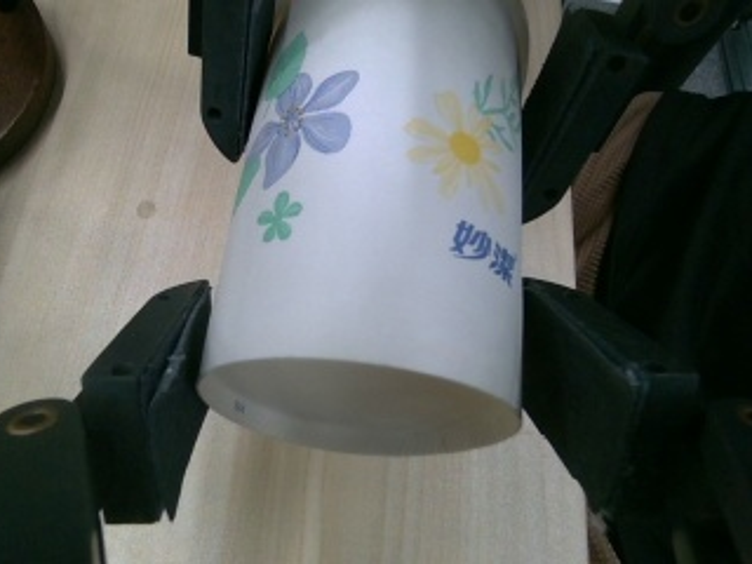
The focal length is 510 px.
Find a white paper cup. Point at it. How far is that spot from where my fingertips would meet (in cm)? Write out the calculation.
Where the fingertips would meet: at (358, 316), depth ≈ 11.4 cm
White paper cup: at (365, 348), depth ≈ 5.9 cm
Forward = object depth − fingertip depth = 5.9 − 11.4 = -5.5 cm
Right of the fingertips ≈ -0.4 cm
Down from the fingertips ≈ 0.0 cm
Total distance = √(forward² + right² + down²) = √((-5.5)² + (-0.4)² + 0.0²) = 5.5 cm
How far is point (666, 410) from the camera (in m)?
0.060
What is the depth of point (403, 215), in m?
0.065
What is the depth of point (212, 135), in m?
0.106
